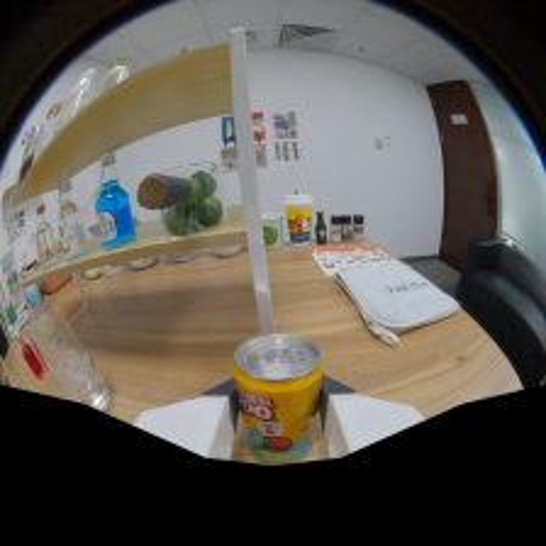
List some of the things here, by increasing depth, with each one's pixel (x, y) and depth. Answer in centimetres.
1. blue liquid bottle: [113, 208]; 14.9 cm
2. white fabric pouch: [391, 298]; 29.6 cm
3. white green cup: [271, 223]; 57.3 cm
4. small spice bottle: [335, 232]; 60.7 cm
5. small spice bottle: [347, 232]; 60.9 cm

